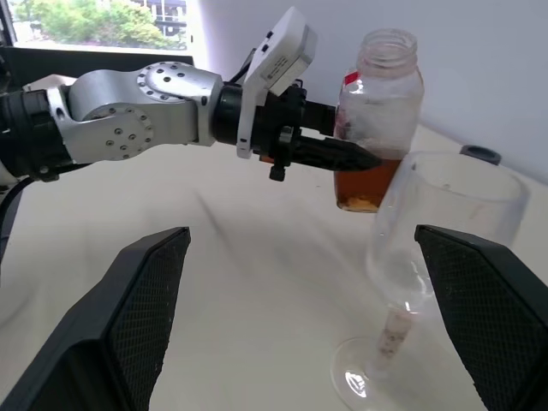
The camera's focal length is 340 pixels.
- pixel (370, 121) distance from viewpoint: 26.4 centimetres
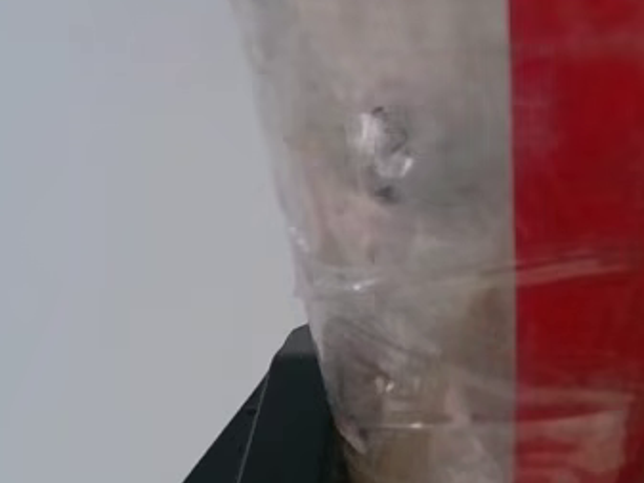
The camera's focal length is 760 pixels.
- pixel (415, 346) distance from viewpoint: 6.1 centimetres
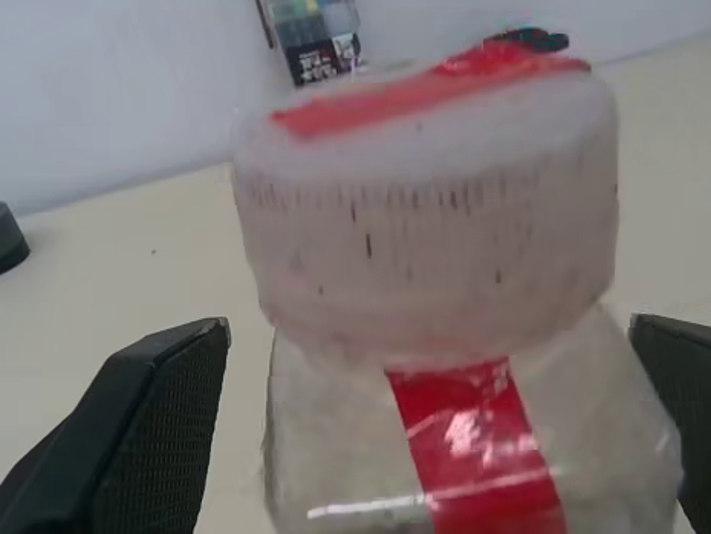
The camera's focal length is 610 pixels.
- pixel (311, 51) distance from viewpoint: 51.1 centimetres
